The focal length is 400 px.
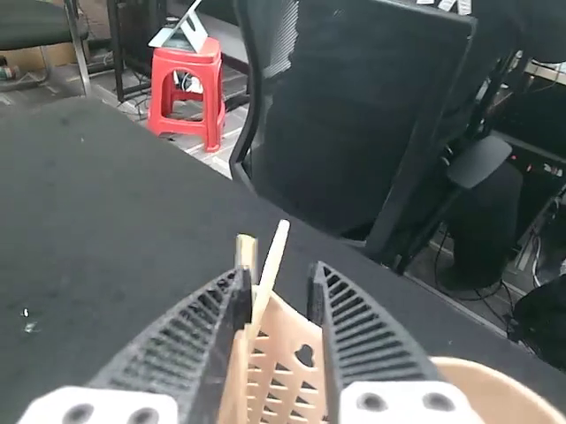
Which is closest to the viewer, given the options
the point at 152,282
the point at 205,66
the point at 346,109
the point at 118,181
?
the point at 152,282

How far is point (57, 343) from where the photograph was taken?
30.5 centimetres

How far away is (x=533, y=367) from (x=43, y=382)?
15.26 inches

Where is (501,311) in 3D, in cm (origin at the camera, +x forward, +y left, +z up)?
(113.0, -62.8, -29.5)

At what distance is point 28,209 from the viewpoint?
1.316 ft

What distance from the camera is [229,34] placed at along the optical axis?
1.61 meters

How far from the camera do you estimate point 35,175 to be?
0.44m

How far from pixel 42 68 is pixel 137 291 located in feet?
5.70

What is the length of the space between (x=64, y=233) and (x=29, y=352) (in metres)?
0.12

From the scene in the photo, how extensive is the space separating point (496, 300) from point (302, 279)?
1.01 meters

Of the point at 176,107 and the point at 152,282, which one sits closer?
the point at 152,282

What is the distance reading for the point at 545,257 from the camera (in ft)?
4.27

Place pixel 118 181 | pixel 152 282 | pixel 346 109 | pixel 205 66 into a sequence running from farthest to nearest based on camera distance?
pixel 205 66 → pixel 346 109 → pixel 118 181 → pixel 152 282

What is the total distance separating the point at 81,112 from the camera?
0.54 meters

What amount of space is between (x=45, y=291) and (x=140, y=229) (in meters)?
0.10

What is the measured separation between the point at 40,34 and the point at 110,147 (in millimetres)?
1101

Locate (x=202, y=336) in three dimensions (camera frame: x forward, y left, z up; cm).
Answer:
(9.4, 1.7, -3.1)

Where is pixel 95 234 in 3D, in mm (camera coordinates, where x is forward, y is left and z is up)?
(388, 176, -27)

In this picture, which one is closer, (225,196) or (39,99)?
(225,196)

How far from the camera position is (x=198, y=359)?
8.7 centimetres

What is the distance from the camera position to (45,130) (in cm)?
50.2

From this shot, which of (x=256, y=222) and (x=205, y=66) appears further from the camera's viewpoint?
(x=205, y=66)

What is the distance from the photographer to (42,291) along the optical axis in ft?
1.10
